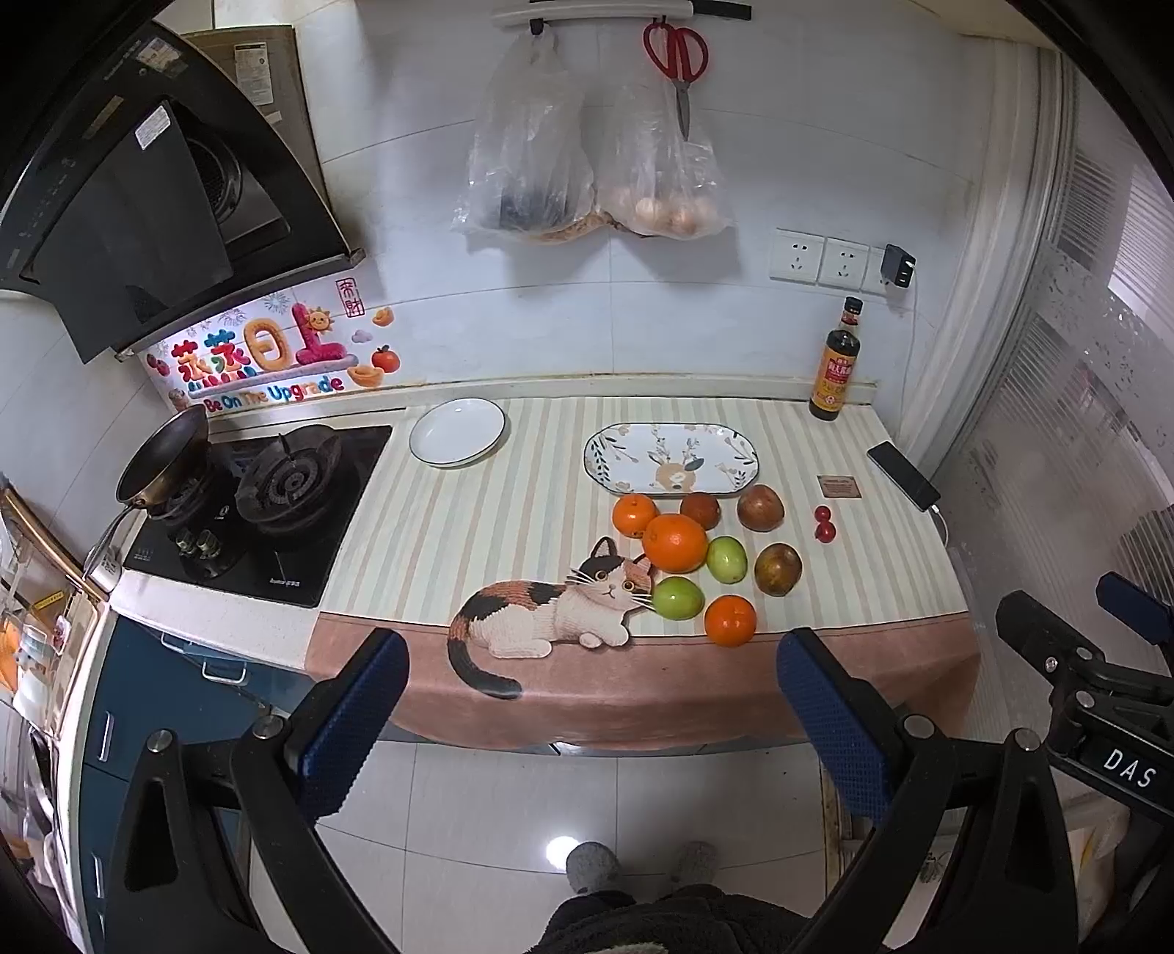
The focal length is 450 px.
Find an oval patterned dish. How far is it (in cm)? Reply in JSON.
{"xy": [625, 459], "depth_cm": 71.2}
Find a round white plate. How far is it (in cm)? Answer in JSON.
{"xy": [462, 428], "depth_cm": 78.4}
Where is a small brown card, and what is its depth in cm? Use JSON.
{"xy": [837, 488], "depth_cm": 65.9}
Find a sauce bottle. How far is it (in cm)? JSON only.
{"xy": [841, 349], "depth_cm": 65.4}
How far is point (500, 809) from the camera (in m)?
0.991
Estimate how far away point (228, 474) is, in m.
0.766
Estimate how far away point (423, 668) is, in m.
0.509
